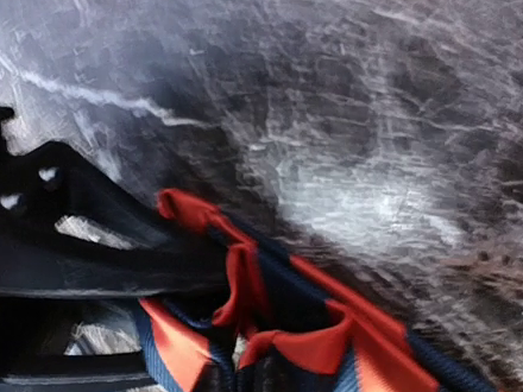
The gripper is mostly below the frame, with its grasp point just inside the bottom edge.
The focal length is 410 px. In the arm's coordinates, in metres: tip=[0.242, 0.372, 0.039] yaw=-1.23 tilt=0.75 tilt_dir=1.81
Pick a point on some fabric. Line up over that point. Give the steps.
Fabric: pixel (348, 354)
Spot straight below the gripper: (284, 340)
Gap right in the image ~ 0.019 m
Gap up in the image ~ 0.006 m, after correcting for the viewing angle (in raw pixels, the point is below the landing spot)
Image right, in the arm's axes = (cos(yaw), sin(yaw)) = (cos(-1.23), sin(-1.23)) = (0.334, -0.942)
Image up, in the arm's axes = (-sin(yaw), cos(yaw)) = (0.942, 0.334)
Move = gap right * image right + gap up * image up = 0.019 * (0.334, -0.942) + 0.006 * (0.942, 0.334) = (0.012, -0.016) m
Goal = tip + move = (0.242, 0.372) + (0.012, -0.016) = (0.254, 0.356) m
Distance to move = sqrt(0.012**2 + (-0.016)**2) = 0.02000 m
Lined up already (within 0.02 m)? 0.02000 >= 0.02, so no
